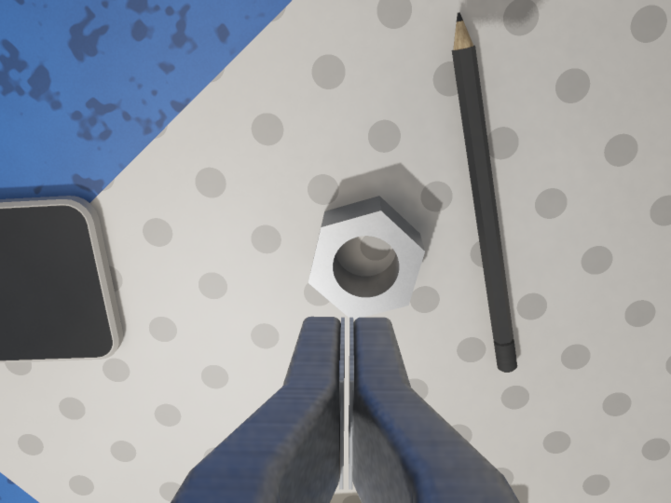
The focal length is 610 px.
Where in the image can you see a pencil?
(484, 195)

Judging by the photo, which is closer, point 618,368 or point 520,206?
point 520,206

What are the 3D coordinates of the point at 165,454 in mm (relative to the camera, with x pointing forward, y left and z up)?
(281, 79, -94)

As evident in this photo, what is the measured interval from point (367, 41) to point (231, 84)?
0.051 m

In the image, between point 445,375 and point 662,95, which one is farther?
point 445,375

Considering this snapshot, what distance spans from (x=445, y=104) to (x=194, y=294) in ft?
0.412

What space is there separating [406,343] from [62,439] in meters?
0.165

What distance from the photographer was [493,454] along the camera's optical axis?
0.273 meters

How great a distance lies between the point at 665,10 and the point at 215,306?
199mm

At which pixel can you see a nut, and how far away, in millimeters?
[370, 288], 233 millimeters

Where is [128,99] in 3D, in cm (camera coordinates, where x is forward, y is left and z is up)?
(22.4, 7.7, 5.6)

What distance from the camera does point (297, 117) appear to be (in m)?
0.224

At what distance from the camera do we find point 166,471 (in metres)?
0.284

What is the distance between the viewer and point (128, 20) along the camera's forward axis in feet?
0.705

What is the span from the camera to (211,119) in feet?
0.739

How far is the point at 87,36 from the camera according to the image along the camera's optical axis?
0.217 meters

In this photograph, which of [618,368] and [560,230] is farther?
[618,368]

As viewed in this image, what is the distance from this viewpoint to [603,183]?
22.8 cm

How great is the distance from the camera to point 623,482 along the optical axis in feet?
0.902
